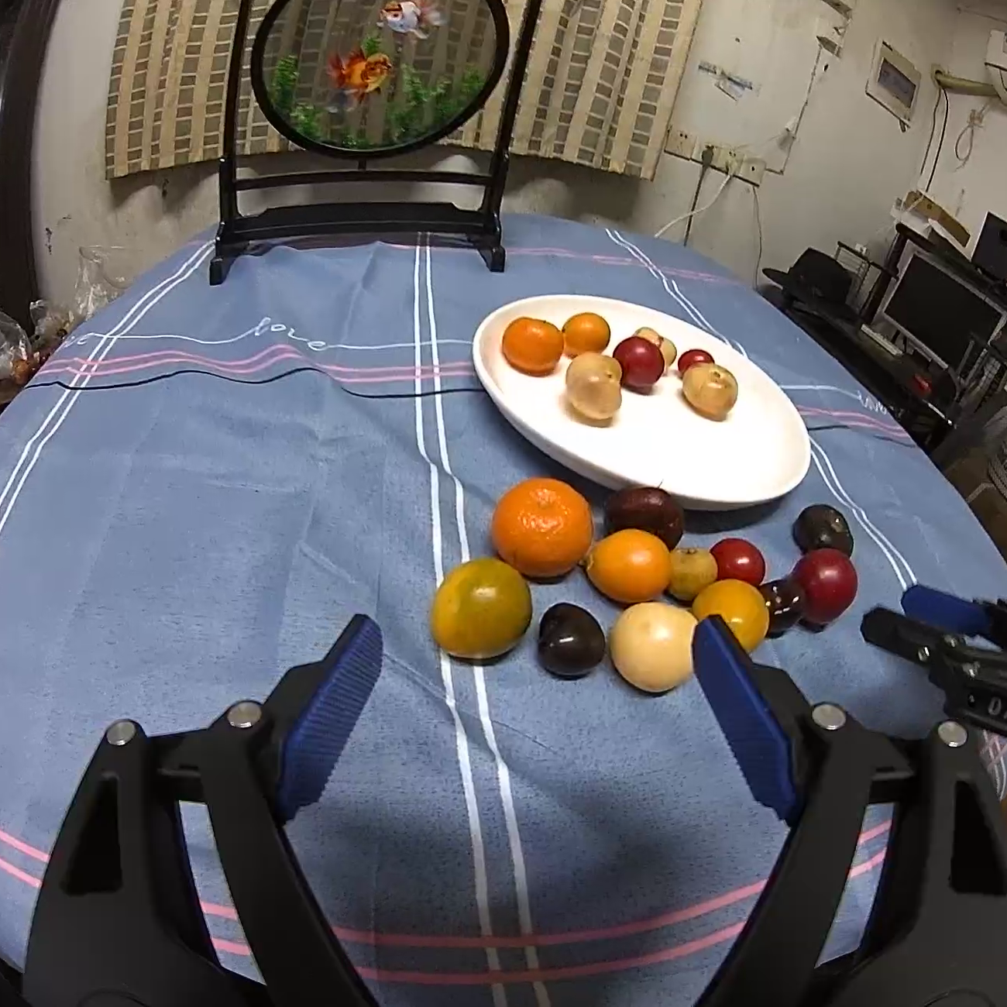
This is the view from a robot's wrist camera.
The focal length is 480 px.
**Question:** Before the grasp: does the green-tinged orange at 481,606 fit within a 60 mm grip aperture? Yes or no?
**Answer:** Yes

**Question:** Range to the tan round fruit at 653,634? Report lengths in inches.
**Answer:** 7.0 in

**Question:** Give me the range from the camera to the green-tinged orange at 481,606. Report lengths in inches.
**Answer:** 6.8 in

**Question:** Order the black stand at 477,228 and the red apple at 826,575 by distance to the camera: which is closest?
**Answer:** The red apple

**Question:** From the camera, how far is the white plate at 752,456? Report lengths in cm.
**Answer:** 32.5 cm

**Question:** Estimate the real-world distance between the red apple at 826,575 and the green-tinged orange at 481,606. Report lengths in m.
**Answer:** 0.175 m

